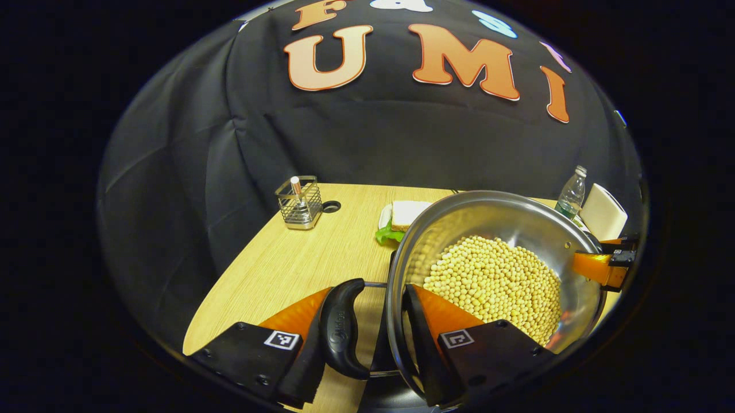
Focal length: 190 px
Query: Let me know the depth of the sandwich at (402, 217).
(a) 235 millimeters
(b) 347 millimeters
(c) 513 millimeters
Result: (b)
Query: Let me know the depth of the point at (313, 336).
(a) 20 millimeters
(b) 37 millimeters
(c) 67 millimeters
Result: (c)
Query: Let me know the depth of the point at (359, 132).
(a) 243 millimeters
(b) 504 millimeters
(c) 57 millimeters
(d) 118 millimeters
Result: (b)
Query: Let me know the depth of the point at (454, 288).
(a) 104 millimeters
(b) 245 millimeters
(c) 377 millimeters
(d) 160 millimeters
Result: (d)
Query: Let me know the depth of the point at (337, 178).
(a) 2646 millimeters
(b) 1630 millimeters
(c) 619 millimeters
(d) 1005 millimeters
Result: (c)
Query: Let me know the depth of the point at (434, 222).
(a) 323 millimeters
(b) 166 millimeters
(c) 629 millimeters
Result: (b)
